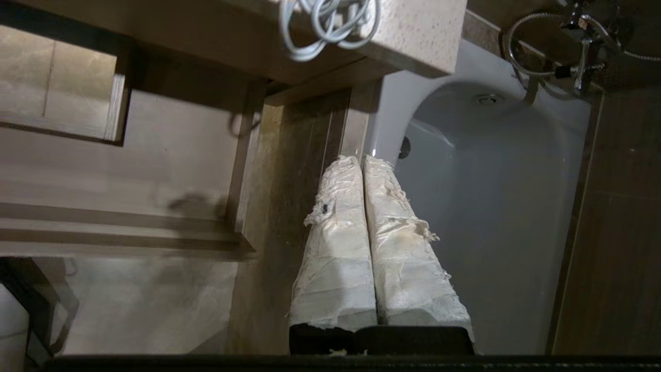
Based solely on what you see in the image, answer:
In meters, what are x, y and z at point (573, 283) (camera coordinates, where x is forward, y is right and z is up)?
(1.011, 0.741, -0.297)

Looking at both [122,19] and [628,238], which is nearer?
[122,19]

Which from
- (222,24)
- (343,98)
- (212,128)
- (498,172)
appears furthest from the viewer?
(498,172)

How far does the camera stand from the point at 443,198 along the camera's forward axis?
1.22 m

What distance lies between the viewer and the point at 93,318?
93.4 centimetres

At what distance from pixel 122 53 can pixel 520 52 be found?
0.87 m

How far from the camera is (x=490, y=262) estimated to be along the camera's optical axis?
1080 millimetres

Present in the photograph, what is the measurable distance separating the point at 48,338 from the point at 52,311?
7.2 cm

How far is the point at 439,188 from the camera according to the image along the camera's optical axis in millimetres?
1209

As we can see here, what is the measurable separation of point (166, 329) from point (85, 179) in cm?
57.1

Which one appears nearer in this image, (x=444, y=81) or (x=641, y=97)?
(x=444, y=81)

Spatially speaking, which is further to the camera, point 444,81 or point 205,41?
point 444,81

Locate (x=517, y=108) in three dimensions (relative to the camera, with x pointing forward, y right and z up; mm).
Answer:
(873, 489, 206)

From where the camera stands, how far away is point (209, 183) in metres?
0.81

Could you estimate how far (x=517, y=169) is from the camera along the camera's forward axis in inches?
40.29

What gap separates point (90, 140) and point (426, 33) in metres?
0.69

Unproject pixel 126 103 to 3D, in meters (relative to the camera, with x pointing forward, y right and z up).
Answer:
(0.704, -0.439, 0.177)

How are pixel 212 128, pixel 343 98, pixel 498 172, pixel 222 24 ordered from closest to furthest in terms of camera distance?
pixel 222 24, pixel 343 98, pixel 212 128, pixel 498 172

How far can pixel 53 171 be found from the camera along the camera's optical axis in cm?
66.3

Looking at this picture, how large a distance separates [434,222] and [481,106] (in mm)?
471

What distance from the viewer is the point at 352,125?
61.6 cm

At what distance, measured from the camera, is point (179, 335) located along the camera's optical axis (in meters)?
1.05

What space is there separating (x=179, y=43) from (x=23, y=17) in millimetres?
402
